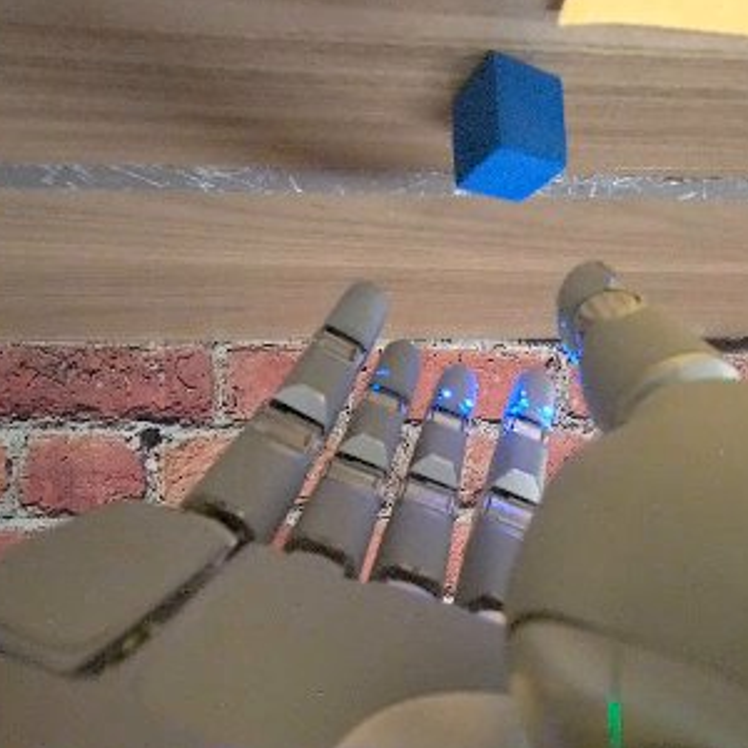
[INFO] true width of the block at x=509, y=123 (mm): 35
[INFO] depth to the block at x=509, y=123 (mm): 159
